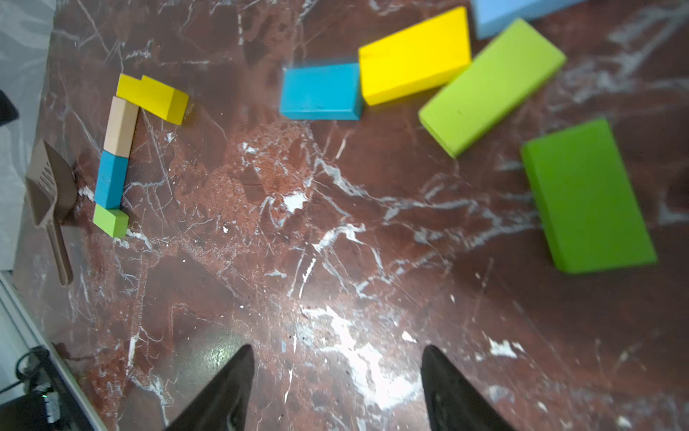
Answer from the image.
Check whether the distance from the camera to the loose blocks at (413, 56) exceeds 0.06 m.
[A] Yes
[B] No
A
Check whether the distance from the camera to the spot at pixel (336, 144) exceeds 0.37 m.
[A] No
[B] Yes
A
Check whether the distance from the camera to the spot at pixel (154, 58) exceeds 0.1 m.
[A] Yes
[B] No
A
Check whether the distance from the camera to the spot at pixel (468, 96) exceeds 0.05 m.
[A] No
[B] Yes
B
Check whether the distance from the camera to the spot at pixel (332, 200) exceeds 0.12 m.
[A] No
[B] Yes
B
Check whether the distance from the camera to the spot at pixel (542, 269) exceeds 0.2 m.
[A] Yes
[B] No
B
